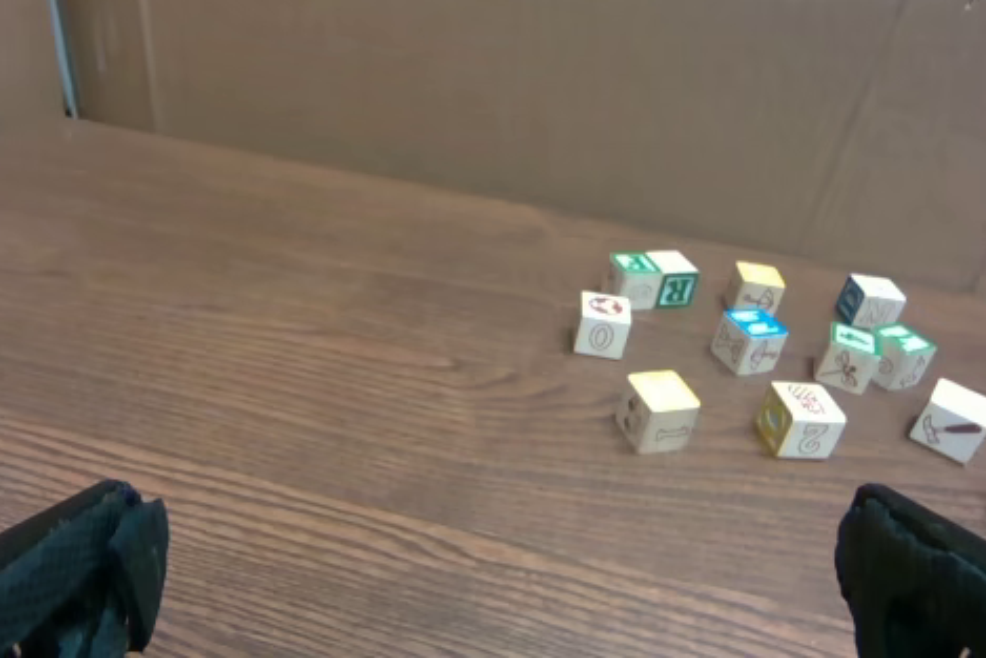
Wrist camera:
**tool tip to the green-faced cube near <850, 360>, distance please
A: 20.7 cm
B: 40.5 cm
C: 10.6 cm**
B

**left or right of the jaws: the wooden cube near <659, 406>
A: right
B: left**
A

**Along the approach axis only, how far from the fingertips to the wooden cube near <659, 406>?
A: 33.7 cm
B: 21.3 cm**
B

